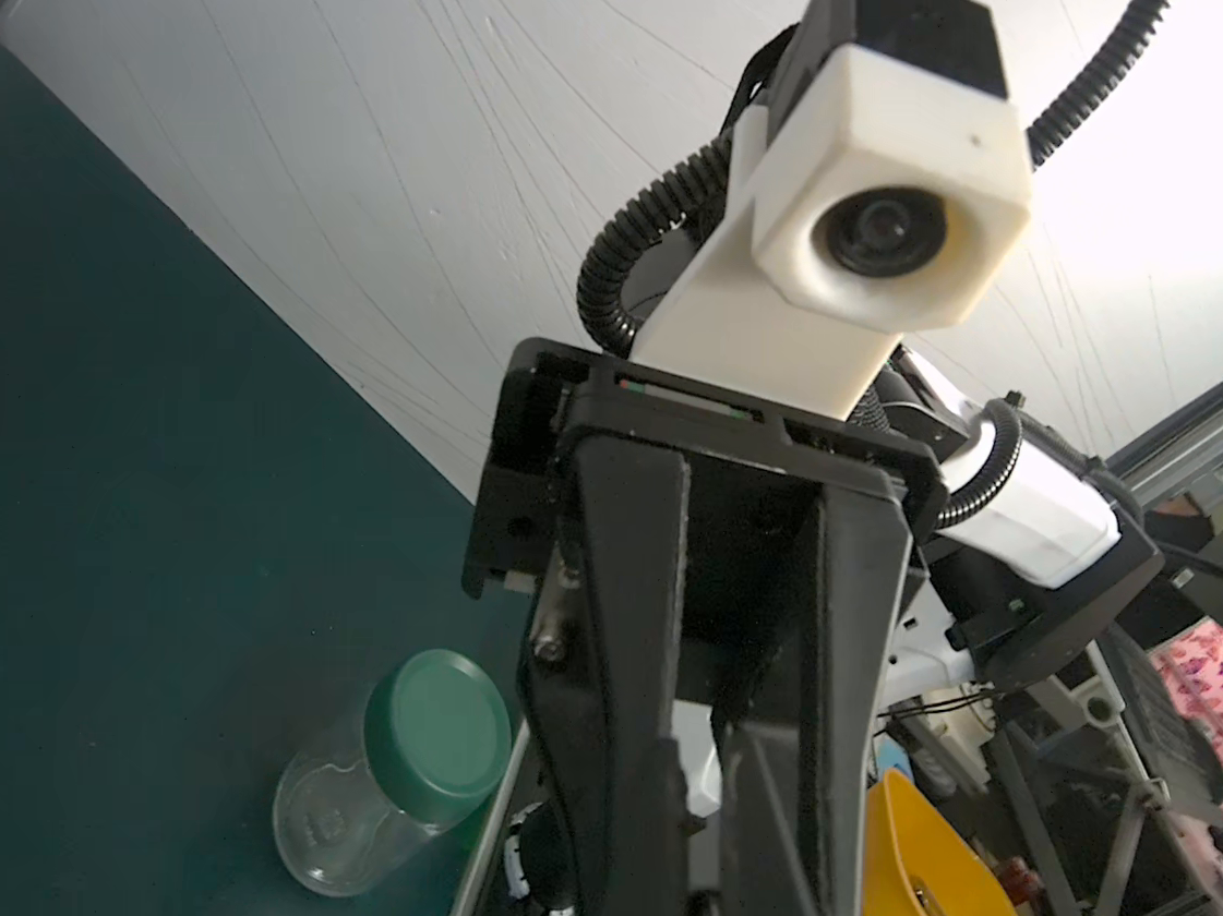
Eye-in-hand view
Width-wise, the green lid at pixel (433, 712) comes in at 0.08 metres.
